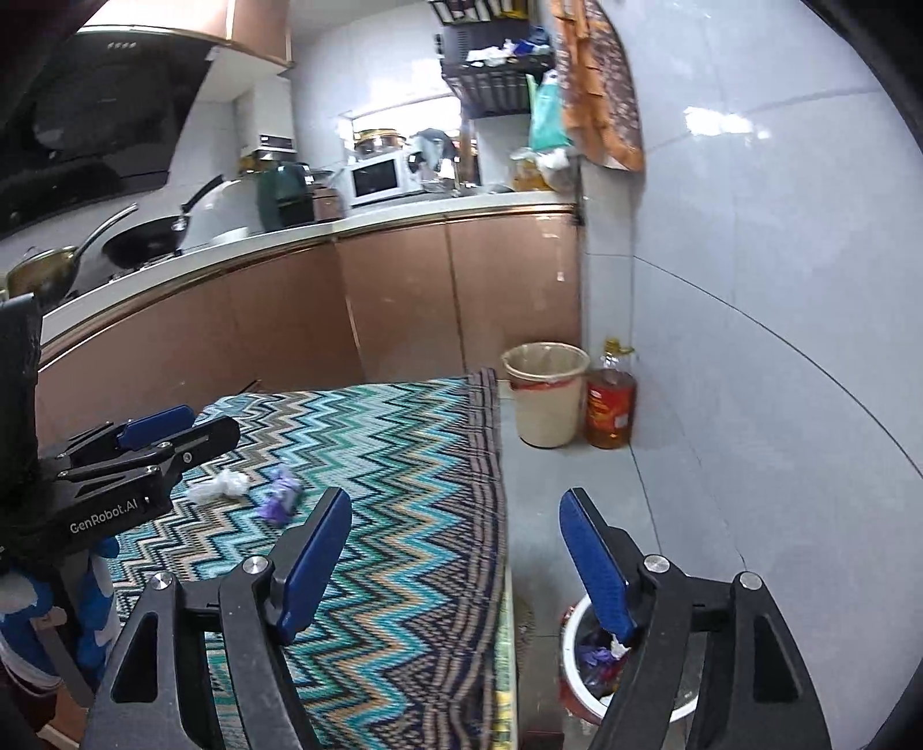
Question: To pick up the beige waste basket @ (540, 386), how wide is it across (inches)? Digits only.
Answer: 8.6

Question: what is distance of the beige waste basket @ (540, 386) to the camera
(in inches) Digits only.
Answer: 40.2

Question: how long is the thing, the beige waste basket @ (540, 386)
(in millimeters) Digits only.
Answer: 357

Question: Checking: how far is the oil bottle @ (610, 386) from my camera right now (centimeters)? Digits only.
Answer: 100.7

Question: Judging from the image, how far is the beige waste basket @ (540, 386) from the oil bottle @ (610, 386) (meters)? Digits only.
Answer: 0.223

